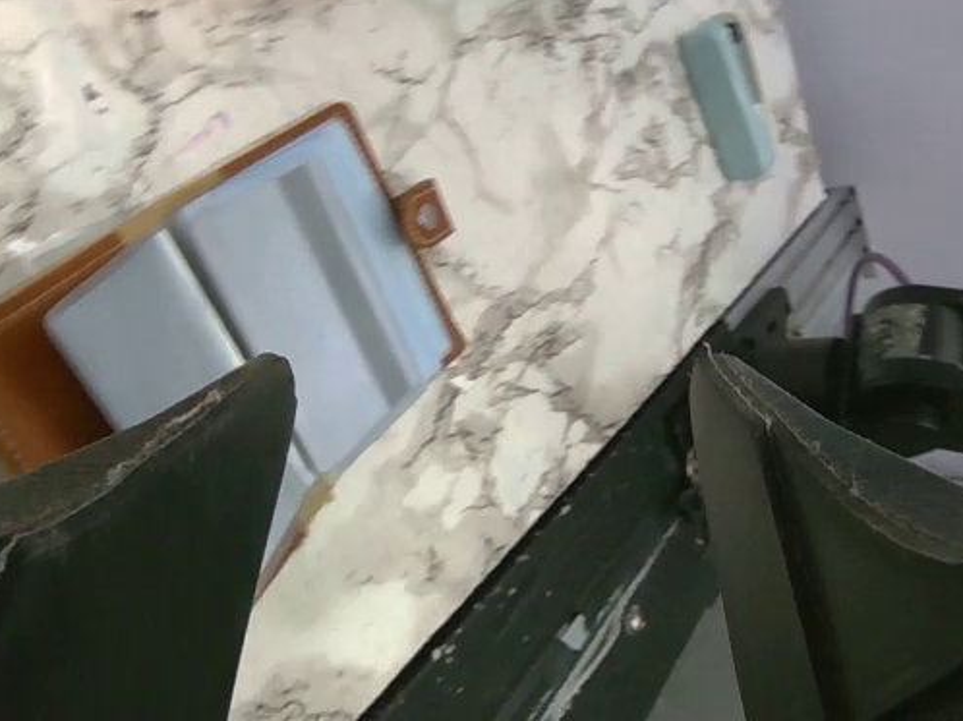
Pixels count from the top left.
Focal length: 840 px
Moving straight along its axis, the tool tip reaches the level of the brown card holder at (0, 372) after 0.9 inches.
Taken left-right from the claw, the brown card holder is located 4.5 inches left.
